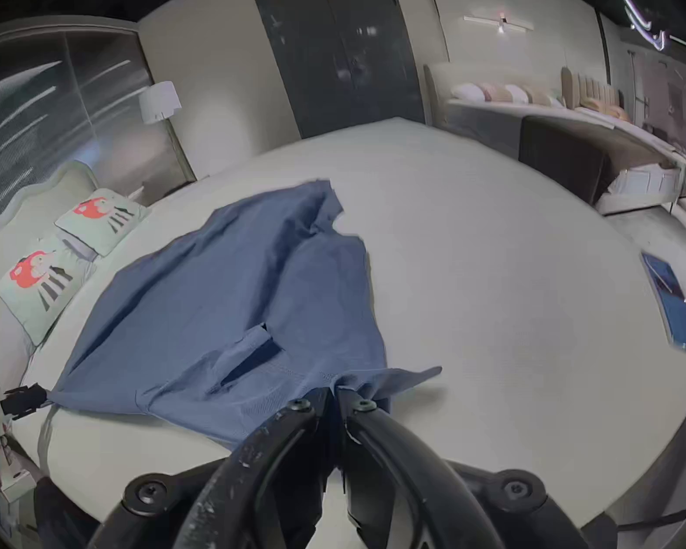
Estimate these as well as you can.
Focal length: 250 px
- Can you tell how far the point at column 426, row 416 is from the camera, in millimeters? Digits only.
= 149
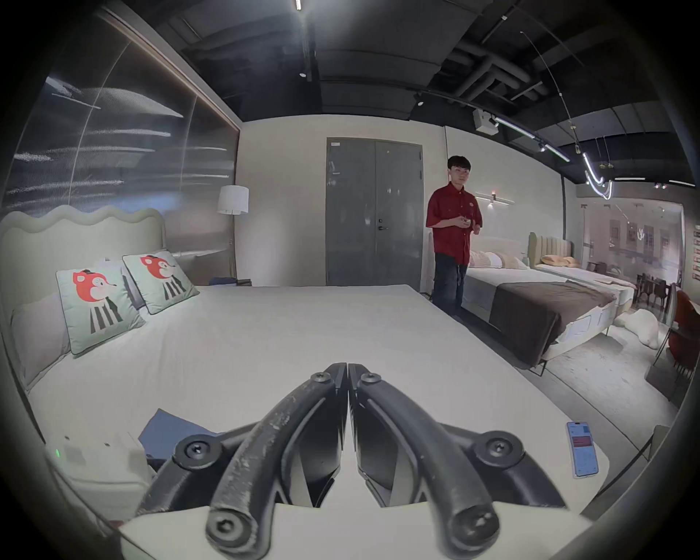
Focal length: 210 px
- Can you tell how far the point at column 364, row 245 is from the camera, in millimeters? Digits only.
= 2915
